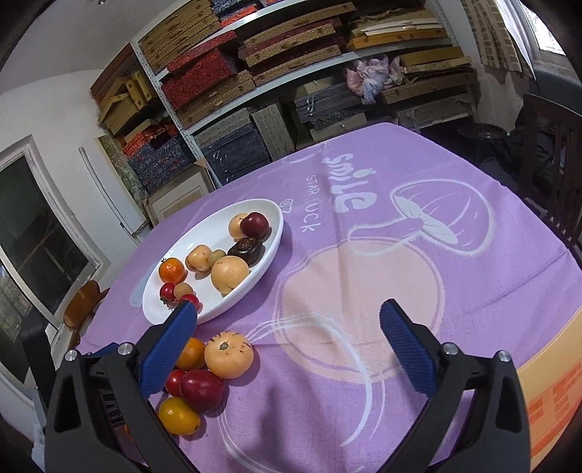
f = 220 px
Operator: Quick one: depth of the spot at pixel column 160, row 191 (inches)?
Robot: Approximately 56.3 inches.
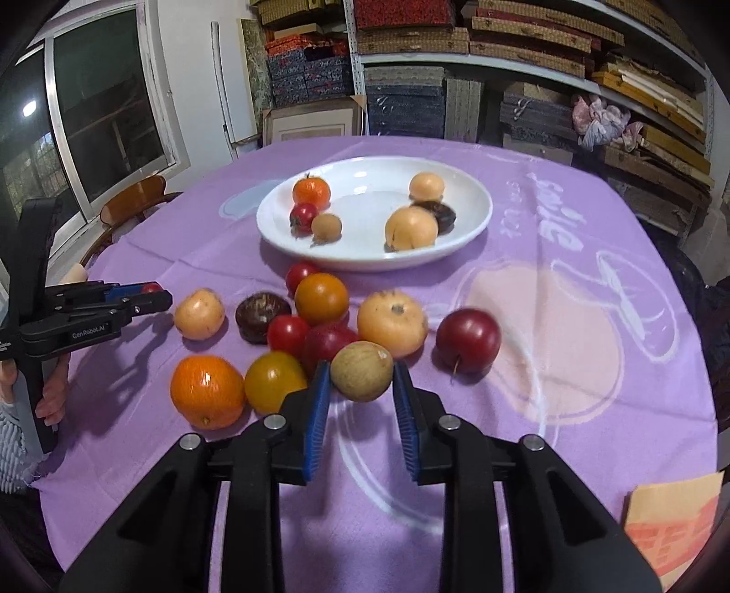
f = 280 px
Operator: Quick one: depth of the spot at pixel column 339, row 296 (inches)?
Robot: Approximately 7.4 inches.
